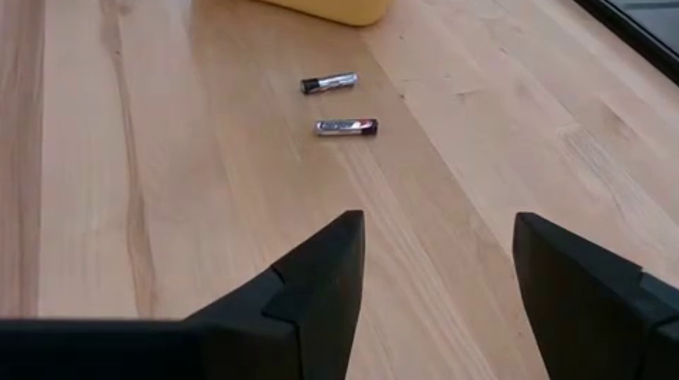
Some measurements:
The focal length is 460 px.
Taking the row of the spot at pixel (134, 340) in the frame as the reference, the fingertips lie above it.
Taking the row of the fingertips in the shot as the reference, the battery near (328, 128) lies above it.
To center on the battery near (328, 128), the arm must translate left.
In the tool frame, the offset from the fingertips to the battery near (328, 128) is 5.8 cm to the left, 4.1 cm down and 19.9 cm forward.
